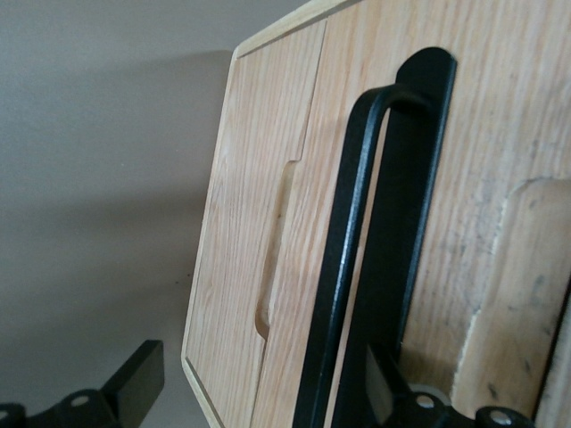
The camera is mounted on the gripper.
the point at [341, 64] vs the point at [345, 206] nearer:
The point at [345, 206].
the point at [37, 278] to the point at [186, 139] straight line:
18.1 centimetres.
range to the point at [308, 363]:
14.7 centimetres.
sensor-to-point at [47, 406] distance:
32.0 centimetres.
